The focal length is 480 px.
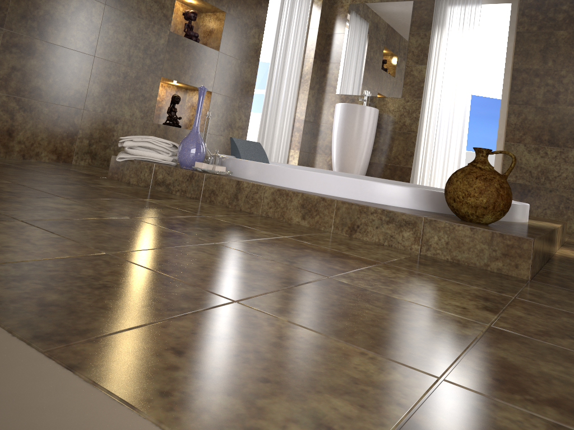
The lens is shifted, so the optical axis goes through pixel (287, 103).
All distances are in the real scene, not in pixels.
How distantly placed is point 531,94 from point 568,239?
5.11 ft

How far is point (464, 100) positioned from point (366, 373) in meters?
4.48

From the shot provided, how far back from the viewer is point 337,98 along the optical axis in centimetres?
553

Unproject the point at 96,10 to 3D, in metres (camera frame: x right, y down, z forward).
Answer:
(-1.25, -0.61, 3.18)

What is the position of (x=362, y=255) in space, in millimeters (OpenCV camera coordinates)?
(223, 445, 1419)

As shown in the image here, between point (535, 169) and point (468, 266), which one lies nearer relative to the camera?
point (468, 266)

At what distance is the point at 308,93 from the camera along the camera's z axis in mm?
5517

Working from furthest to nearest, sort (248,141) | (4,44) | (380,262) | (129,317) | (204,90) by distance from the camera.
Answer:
(248,141) → (4,44) → (204,90) → (380,262) → (129,317)

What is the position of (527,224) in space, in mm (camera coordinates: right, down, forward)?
(1082, 542, 2176)

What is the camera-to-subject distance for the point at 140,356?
1.78 feet

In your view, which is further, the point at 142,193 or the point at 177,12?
the point at 177,12

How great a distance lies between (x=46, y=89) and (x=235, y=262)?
2.33 metres

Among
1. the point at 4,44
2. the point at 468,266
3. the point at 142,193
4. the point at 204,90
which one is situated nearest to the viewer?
the point at 468,266

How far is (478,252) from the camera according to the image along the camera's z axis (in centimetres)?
153

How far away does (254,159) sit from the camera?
3293 millimetres

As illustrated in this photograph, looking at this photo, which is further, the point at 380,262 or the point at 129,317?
the point at 380,262

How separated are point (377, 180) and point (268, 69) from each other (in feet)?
8.20

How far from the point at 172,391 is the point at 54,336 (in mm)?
176

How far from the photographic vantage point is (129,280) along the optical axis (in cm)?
82

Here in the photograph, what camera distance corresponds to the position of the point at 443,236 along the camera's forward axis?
1598mm

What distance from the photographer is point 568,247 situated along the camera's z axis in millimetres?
2736

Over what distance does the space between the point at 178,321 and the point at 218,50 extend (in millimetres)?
3645

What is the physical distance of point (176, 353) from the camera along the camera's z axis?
57 centimetres
